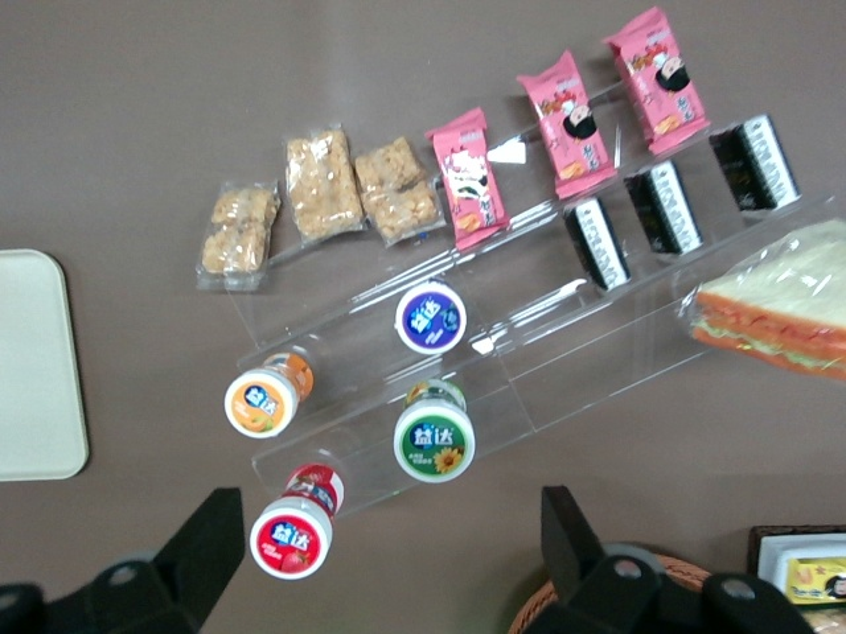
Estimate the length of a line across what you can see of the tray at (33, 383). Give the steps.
Real span ≈ 26.7 cm
Opposite edges: (44, 254), (44, 480)
Span in pixels = 480 - 254 = 226 px
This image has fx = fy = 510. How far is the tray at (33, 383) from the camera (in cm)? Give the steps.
Depth = focal length * real span / span in pixels = 510 * 26.7 / 226 = 60.3 cm
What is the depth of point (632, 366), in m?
0.57
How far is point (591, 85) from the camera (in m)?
0.53
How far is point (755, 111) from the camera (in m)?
0.53
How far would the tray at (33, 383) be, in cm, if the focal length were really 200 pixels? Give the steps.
Depth = focal length * real span / span in pixels = 200 * 26.7 / 226 = 23.6 cm
